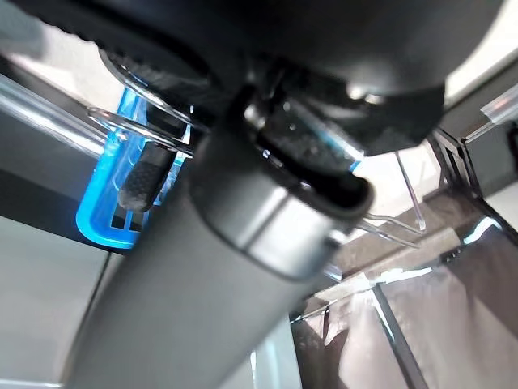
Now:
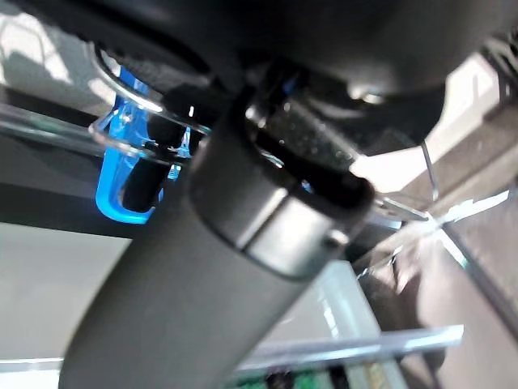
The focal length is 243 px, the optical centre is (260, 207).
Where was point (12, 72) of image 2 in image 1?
out of view
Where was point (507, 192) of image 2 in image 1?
[430, 268]
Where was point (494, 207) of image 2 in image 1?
[418, 277]
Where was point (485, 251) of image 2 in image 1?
[407, 318]
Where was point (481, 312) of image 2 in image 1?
[396, 376]
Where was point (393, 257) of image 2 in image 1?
[327, 308]
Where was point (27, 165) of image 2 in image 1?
out of view
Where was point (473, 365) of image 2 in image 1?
out of view
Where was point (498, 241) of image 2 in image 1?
[419, 310]
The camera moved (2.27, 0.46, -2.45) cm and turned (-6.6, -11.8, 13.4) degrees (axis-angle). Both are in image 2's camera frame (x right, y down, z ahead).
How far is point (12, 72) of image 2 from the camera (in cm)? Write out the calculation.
Same point in image 1: out of view, so can't triangulate
Depth ≈ 46.4 cm
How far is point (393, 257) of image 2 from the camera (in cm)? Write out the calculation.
Same point in image 1: (327, 308)
Lens distortion: small
Corrected for the turn = (327, 308) rotated by (6.6, 11.8, -13.4) degrees = (401, 259)
Shift in x = 401 − 393 = 8 px, too small to triangulate
Depth ≈ 109.9 cm
